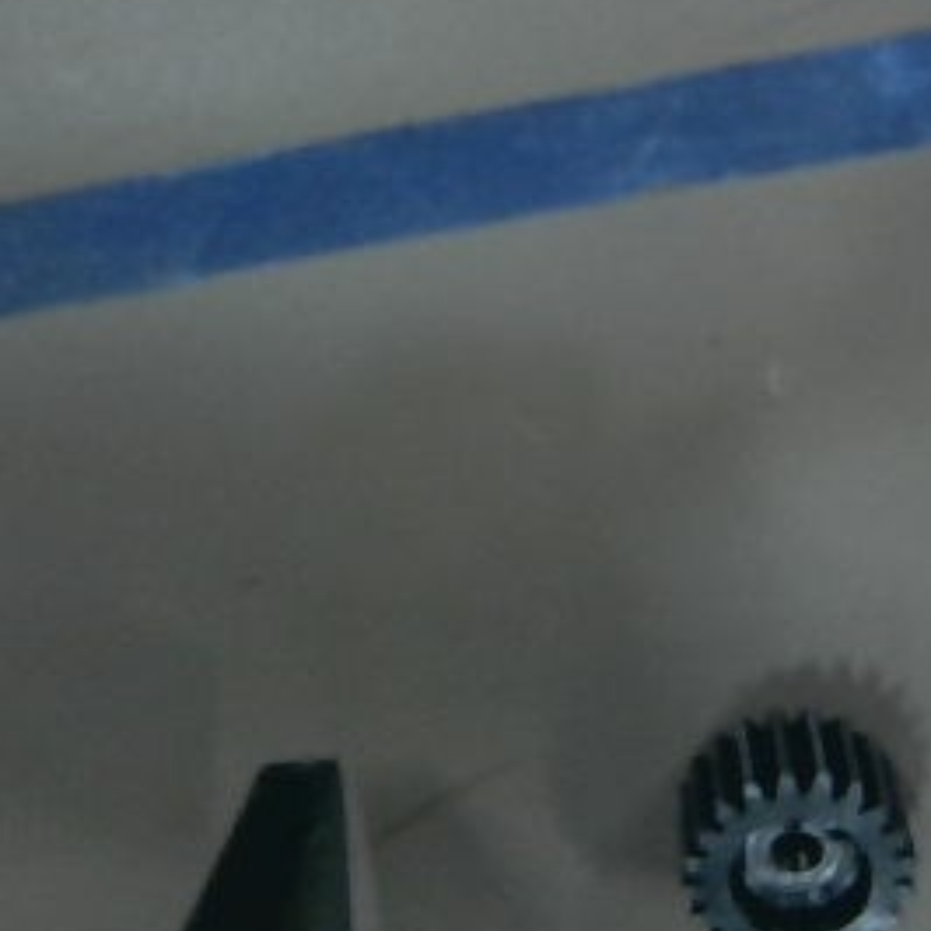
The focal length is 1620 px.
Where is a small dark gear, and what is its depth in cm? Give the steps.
Position in the image: (792, 803)
Edges: (684, 840), (911, 840)
Apparent size = 911 - 684 = 227 px
Physical size ≈ 2.1 cm
Distance = focal length · physical size / apparent size = 1620 · 2.1 / 227 = 15.0 cm
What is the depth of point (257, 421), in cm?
14.8
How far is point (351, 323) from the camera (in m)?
0.145
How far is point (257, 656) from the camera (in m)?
0.154
